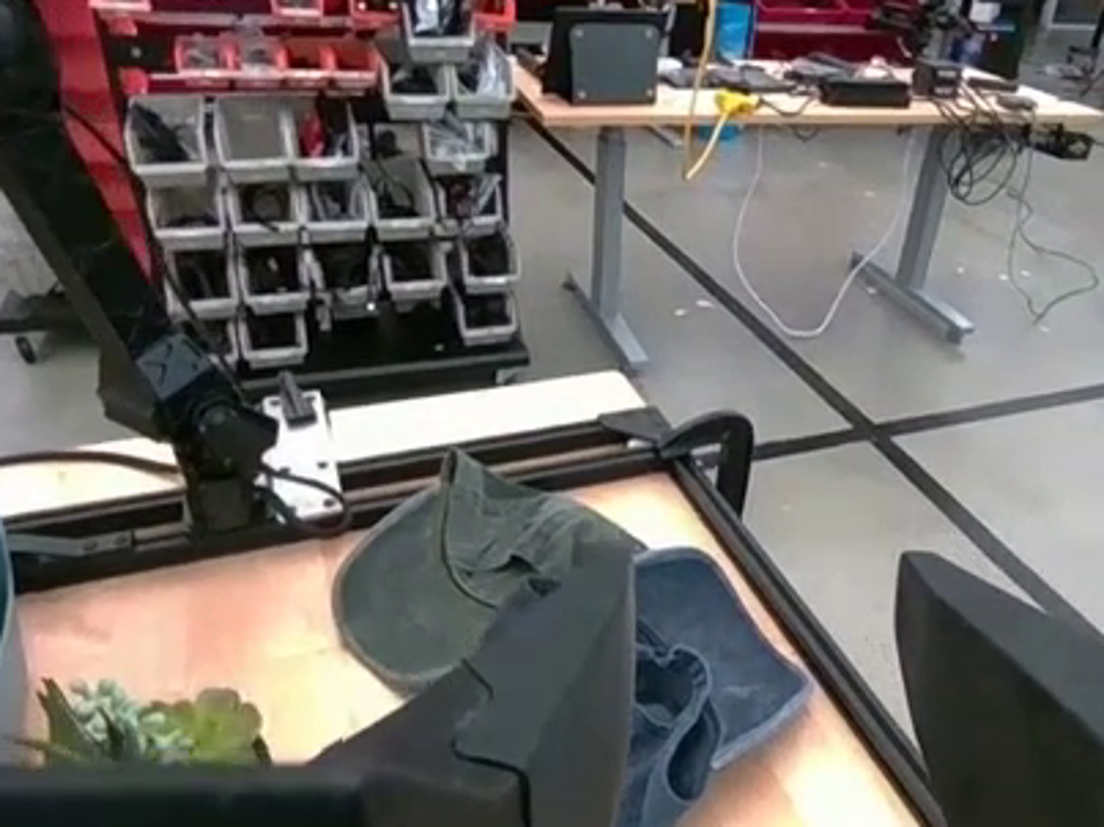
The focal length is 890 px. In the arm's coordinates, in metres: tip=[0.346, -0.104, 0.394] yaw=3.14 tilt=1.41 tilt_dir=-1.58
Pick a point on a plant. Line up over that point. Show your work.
Plant: at (108, 729)
Where the gripper would land: below the picture
Offset right in the picture ≈ -0.265 m
Offset up in the picture ≈ 0.209 m
Picture right, in the arm's axes = (cos(yaw), sin(yaw)) = (cos(3.14), sin(3.14)) = (-1.000, 0.002)
Picture up, in the arm's axes = (-sin(yaw), cos(yaw)) = (-0.002, -1.000)
Move = offset right × picture right + offset up × picture up = -0.265 × (-1.000, 0.002) + 0.209 × (-0.002, -1.000) = (0.265, -0.210) m
Target = tip + move = (0.346, -0.104) + (0.265, -0.210) = (0.611, -0.314) m
Distance to move = √(0.265² + (-0.210)²) = 0.338 m
Lined up to begin with (within 0.02 m)? 0.338 ≥ 0.02, so no
